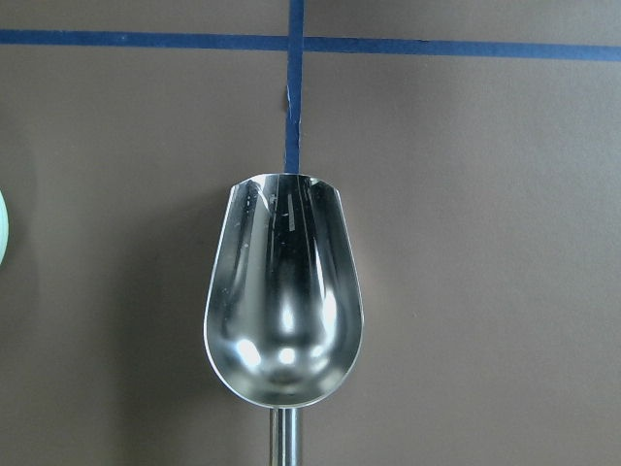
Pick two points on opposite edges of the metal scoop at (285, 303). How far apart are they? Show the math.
True size ≈ 14.9 cm
Opposite edges: (271, 408), (304, 176)
Size in the image = √((304 - 271)² + (408 - 176)²) = 234 px
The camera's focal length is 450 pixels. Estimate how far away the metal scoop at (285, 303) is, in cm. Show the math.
Depth = focal length · true size / size in the image = 450 · 14.9 / 234 = 28.7 cm
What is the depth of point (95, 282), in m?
0.31
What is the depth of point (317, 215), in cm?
30.0
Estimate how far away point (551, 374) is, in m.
0.32
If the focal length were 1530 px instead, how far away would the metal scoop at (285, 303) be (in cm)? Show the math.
Depth = focal length · true size / size in the image = 1530 · 14.9 / 234 = 97.4 cm
